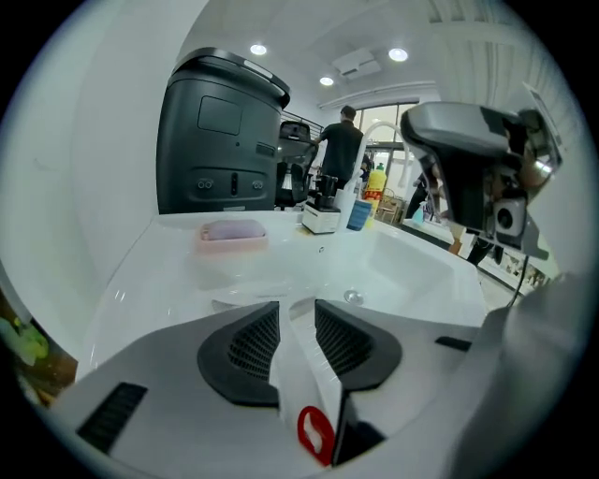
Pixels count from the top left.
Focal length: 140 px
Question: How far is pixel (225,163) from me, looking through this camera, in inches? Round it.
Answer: about 18 in

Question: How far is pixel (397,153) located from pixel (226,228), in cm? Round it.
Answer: about 632 cm

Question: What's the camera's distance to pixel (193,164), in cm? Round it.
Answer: about 37 cm

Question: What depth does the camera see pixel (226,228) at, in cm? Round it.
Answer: about 21 cm

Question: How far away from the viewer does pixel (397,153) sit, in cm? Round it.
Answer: about 420 cm

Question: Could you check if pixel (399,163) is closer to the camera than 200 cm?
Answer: no

